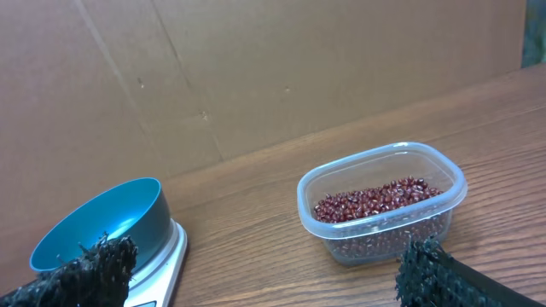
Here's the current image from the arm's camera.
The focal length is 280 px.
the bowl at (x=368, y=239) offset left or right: Right: 9.1 centimetres
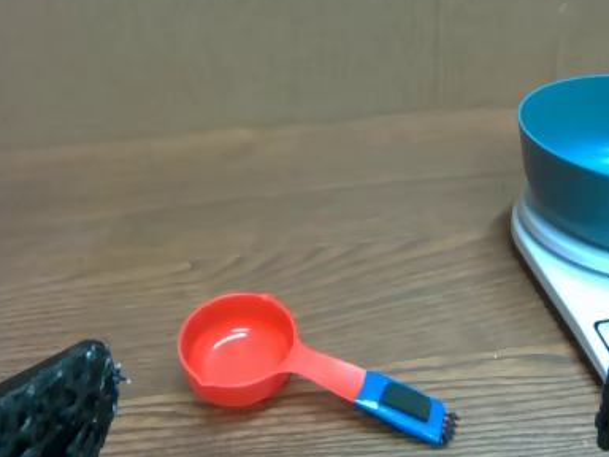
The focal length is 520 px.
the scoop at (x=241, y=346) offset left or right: Left: 7.4 centimetres
